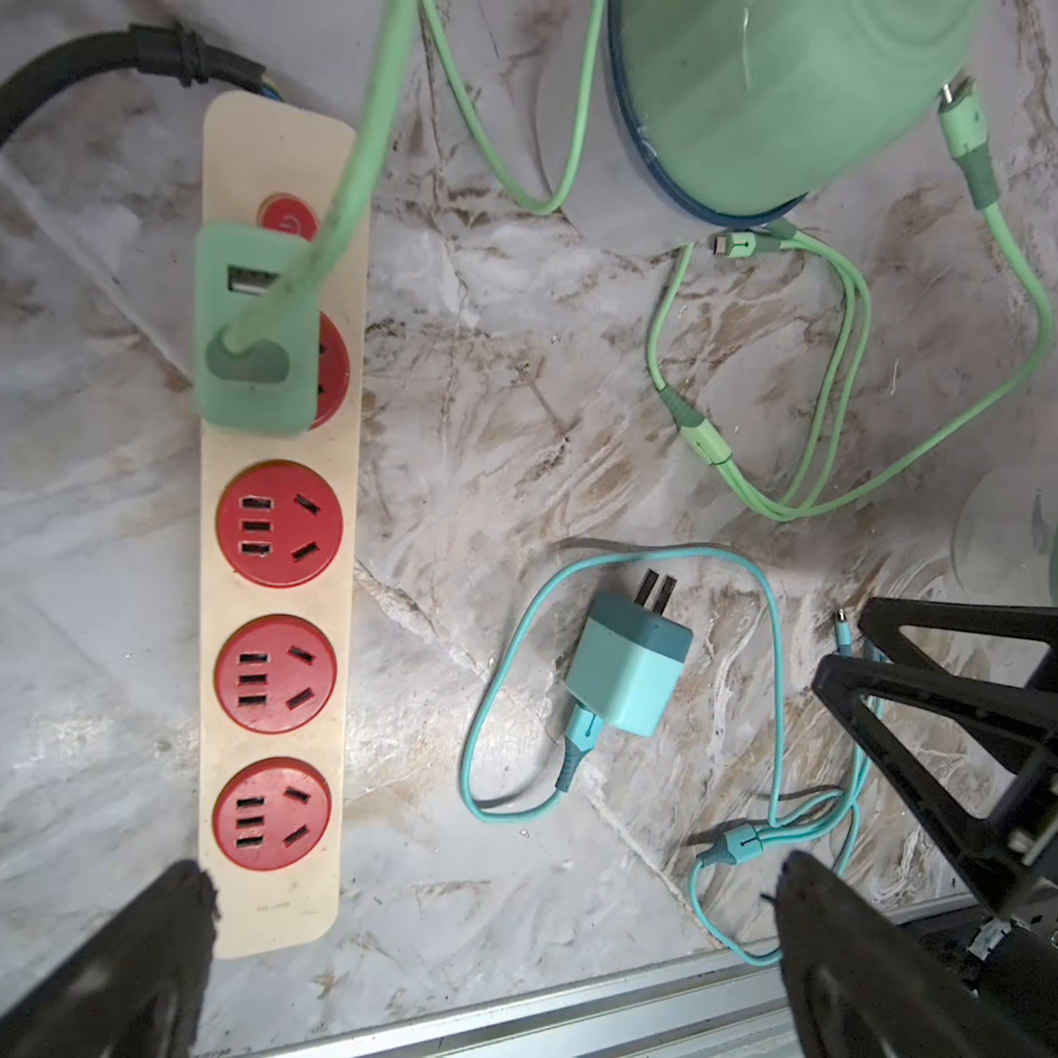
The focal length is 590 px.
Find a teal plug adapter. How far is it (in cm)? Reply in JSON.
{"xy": [629, 655], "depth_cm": 23.0}
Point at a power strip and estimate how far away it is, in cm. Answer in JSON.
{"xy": [277, 512], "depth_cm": 17.9}
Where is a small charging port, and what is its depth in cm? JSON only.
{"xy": [248, 280], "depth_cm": 12.8}
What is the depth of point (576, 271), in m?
0.24
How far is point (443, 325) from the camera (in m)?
0.22
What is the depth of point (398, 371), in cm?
21.6
